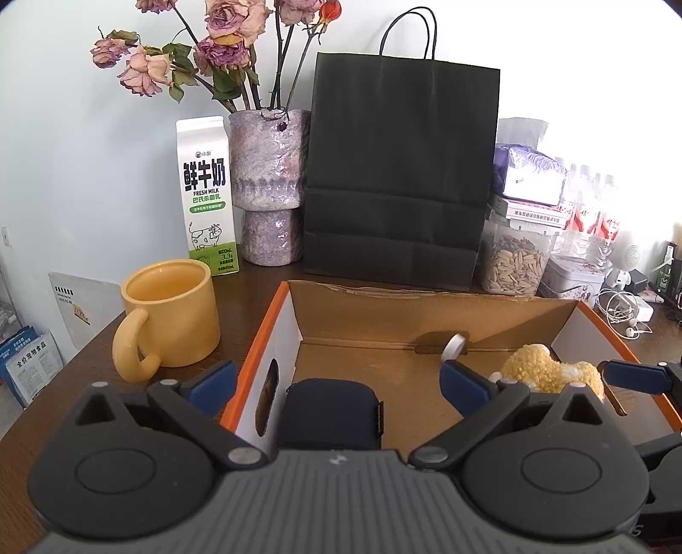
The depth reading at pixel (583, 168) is 41 centimeters.
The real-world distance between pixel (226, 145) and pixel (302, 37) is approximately 24 centimeters.
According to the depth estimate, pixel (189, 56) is 39 centimeters from the camera.
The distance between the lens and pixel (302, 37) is 41 centimeters.
